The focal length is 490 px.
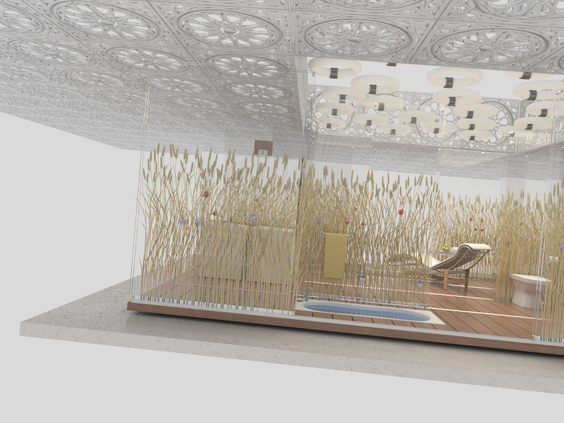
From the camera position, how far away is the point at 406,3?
3741 mm

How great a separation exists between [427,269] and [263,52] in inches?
134

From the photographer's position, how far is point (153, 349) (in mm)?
4595

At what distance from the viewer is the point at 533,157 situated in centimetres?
745

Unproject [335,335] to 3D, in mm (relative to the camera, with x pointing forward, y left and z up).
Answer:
(5196, -565, -1321)

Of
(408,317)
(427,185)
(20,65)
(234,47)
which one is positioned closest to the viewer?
(234,47)

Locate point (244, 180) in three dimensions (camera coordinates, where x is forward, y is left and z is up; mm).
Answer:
(5208, 402, 326)

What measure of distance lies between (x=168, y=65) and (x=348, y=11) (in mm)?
2163

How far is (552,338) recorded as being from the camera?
16.5 feet

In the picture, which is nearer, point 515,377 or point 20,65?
point 515,377

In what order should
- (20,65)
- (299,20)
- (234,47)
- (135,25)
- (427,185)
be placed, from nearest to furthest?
(299,20) < (135,25) < (234,47) < (427,185) < (20,65)

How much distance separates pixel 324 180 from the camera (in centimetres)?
640

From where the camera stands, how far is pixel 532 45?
14.4 ft

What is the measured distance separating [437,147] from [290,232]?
245 cm

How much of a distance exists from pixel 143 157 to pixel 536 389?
14.6 feet

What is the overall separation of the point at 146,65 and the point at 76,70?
1.28 m

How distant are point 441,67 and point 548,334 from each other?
3406 mm

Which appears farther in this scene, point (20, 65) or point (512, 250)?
point (512, 250)

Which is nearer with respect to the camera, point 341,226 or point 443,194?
point 341,226

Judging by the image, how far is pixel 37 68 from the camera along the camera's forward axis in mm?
6917

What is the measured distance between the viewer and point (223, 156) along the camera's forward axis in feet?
17.1

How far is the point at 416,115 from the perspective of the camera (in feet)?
20.7

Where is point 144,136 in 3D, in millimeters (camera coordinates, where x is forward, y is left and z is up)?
(5268, 1482, 805)
